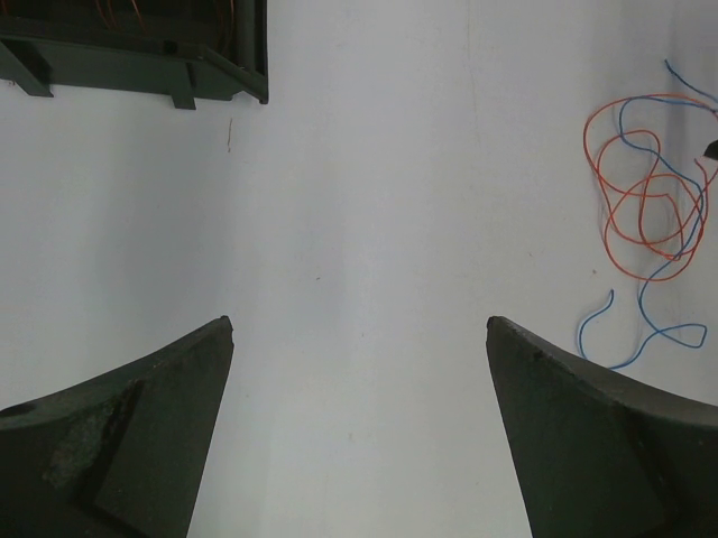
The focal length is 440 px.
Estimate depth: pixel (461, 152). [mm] About 372 mm.
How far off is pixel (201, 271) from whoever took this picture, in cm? About 31.4 cm.
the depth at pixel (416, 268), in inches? About 14.1 in.
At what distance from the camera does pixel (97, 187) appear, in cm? About 29.7 cm.
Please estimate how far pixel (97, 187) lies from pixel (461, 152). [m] About 0.280 m.
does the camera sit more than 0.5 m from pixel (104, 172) No.
